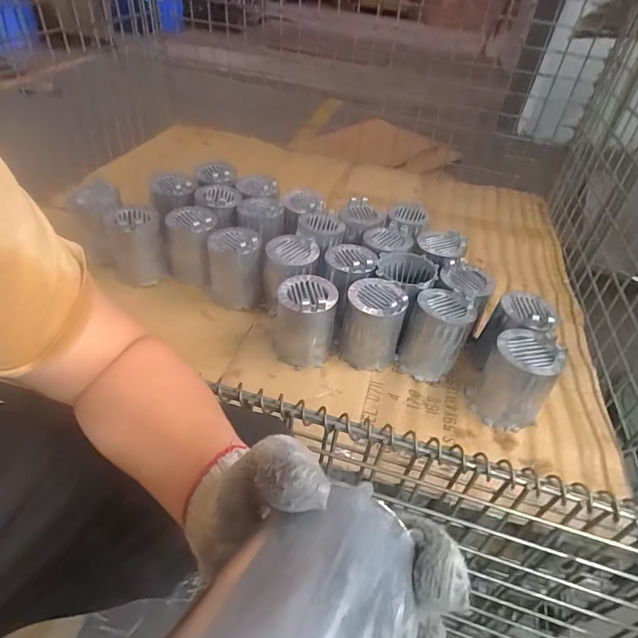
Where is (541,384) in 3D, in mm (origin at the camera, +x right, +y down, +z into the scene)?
(279, 82, 538)

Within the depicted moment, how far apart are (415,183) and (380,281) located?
27.58 inches

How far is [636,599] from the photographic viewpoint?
487 mm

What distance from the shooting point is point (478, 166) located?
1364 millimetres

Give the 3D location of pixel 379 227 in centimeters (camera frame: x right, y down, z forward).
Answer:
(11.0, -16.8, 78.5)

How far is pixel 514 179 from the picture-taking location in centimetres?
125.1

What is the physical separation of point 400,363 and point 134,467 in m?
0.432

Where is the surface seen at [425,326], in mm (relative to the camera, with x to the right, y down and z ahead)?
(153, 11, 618)

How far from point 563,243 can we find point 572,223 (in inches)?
1.82

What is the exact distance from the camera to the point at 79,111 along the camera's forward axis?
1.007 m

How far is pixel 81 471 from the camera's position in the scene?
0.402 metres

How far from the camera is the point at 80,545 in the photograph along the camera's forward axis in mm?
376

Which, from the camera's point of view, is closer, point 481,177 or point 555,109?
point 555,109

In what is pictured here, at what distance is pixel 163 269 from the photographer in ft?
2.506

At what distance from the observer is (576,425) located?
59.8cm

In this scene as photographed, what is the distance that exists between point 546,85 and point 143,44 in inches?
38.87

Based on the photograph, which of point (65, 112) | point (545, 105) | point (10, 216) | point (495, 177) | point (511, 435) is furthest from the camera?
point (495, 177)

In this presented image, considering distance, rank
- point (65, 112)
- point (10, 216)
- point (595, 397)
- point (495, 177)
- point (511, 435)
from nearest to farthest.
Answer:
point (10, 216) < point (511, 435) < point (595, 397) < point (65, 112) < point (495, 177)

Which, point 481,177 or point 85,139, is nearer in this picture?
point 85,139

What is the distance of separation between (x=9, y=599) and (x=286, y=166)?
3.959 feet

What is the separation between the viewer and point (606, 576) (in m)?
0.510

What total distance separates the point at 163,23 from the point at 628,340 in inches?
48.51

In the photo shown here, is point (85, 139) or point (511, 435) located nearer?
point (511, 435)
